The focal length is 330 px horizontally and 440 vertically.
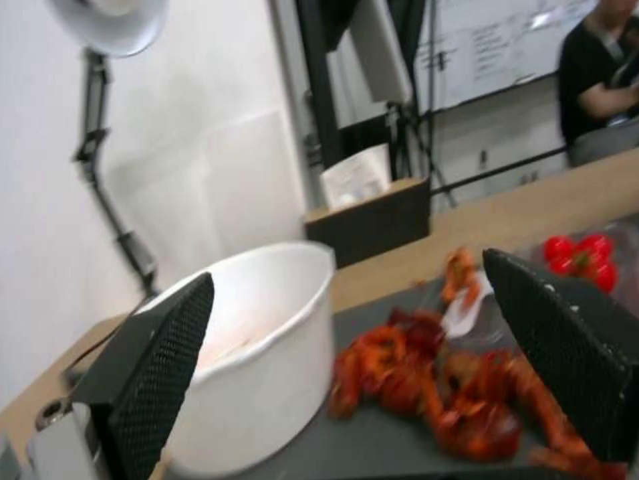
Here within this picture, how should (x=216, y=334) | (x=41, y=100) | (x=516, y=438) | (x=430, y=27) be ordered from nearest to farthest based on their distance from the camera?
(x=516, y=438) → (x=216, y=334) → (x=41, y=100) → (x=430, y=27)

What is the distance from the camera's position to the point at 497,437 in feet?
0.676

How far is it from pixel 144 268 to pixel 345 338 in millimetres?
350

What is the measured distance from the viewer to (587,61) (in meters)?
1.599

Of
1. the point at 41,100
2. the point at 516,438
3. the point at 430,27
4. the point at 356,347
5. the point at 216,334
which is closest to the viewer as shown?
the point at 516,438

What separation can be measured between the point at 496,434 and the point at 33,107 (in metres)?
0.821

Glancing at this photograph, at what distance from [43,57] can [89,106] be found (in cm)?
23.3

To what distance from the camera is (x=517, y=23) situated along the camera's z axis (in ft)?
7.024

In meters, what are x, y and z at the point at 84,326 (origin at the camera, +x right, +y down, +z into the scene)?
(-0.519, 0.143, 0.705)

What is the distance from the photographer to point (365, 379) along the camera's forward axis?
29.7 centimetres

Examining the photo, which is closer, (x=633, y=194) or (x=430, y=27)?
(x=633, y=194)

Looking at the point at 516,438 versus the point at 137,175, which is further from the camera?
the point at 137,175

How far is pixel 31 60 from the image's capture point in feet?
1.930

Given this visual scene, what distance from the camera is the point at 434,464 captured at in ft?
0.783

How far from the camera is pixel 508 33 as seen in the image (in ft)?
7.060

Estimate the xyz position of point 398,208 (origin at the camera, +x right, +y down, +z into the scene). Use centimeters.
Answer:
(14.3, -4.2, 58.4)

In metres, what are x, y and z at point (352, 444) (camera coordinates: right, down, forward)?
(0.028, 0.130, 0.272)

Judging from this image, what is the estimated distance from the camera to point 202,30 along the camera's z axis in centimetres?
58.2

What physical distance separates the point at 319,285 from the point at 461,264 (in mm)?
164

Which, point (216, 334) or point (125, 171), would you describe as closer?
point (216, 334)

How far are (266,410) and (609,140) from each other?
1.989m

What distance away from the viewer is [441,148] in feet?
8.145

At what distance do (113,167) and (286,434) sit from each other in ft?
1.854
